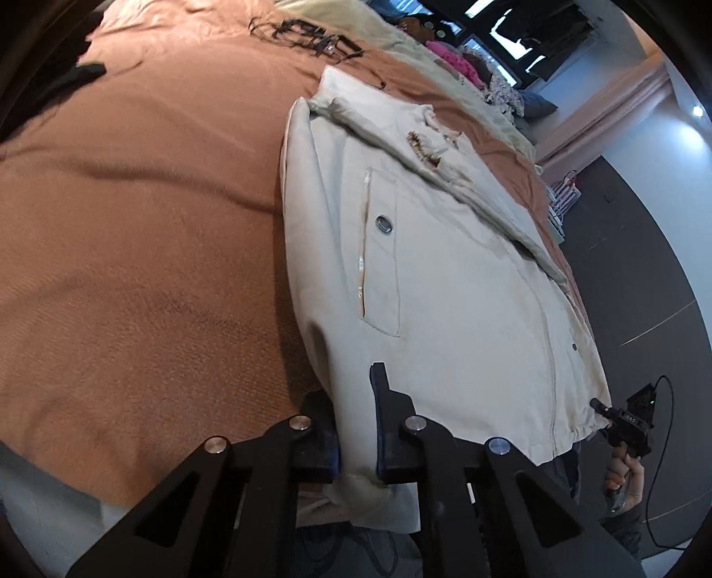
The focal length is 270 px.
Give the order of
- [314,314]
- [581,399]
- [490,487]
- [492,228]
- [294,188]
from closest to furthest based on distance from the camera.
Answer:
[490,487], [314,314], [294,188], [581,399], [492,228]

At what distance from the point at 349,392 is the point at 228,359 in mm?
59

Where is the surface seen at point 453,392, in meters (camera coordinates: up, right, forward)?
(-0.056, 0.060, 0.155)

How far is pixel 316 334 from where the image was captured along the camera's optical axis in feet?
0.29

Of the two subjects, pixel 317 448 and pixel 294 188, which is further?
pixel 294 188

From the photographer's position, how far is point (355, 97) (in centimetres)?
35.3

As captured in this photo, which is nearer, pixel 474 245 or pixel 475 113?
pixel 474 245

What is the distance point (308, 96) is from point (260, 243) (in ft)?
0.92

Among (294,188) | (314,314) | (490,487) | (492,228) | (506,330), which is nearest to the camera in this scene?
(490,487)

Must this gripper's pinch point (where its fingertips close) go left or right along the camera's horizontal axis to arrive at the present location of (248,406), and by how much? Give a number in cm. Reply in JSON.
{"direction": "left", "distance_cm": 4.4}

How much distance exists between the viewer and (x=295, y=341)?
0.423 ft

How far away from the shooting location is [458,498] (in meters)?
0.04

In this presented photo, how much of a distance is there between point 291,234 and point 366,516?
0.356 ft

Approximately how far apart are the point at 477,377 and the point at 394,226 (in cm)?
12.6

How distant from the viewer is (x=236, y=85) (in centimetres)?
21.6

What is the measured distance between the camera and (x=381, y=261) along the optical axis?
17.1cm

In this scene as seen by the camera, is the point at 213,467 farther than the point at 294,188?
No

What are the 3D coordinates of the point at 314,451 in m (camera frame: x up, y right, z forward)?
(-0.042, -0.011, 0.068)

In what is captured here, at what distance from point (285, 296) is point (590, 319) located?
198.4 cm

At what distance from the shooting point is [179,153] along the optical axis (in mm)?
134

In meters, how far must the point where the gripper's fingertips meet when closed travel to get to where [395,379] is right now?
0.02

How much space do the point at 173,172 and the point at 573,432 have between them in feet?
1.53

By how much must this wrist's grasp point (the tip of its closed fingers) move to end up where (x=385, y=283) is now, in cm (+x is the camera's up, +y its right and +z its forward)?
(4.6, 1.8, 3.3)

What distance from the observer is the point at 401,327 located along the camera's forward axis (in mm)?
153

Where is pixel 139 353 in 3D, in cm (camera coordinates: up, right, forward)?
(-2.0, -8.5, 8.3)

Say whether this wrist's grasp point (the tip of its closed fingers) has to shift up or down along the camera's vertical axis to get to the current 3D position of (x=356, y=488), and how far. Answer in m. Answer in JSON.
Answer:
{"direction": "down", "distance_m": 0.019}

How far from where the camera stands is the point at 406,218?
21.6 centimetres
